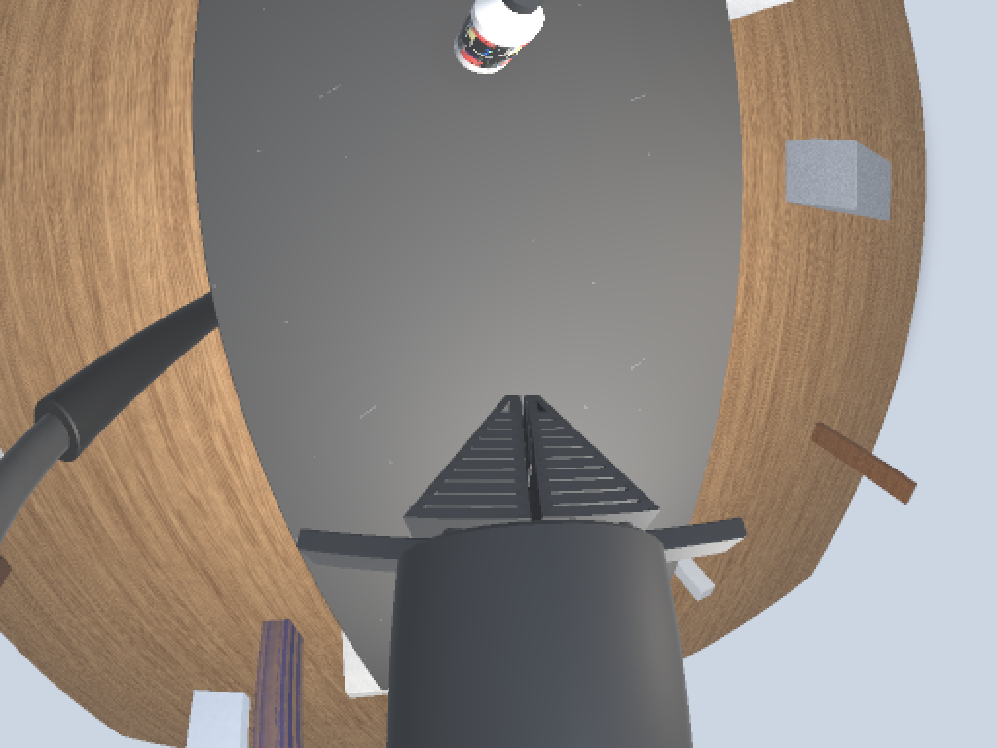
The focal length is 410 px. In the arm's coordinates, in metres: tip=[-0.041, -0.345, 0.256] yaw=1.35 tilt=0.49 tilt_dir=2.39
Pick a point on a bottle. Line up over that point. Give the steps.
Bottle: pixel (497, 32)
Where the gripper would land: (421, 275)
Offset right in the image: about 0.050 m
Offset up in the image: about 0.213 m
Image right, in the arm's axes = (cos(yaw), sin(yaw)) = (cos(1.35), sin(1.35)) = (0.219, 0.976)
Image up, in the arm's axes = (-sin(yaw), cos(yaw)) = (-0.976, 0.219)
Move = offset right * image right + offset up * image up = 0.050 * (0.219, 0.976) + 0.213 * (-0.976, 0.219) = (-0.197, 0.095) m
New position = tip + move = (-0.041, -0.345) + (-0.197, 0.095) = (-0.238, -0.250) m
Distance to move = sqrt((-0.197)^2 + 0.095^2) = 0.219 m
Lined up before the move (within 0.02 m)? 0.219 >= 0.02, so no
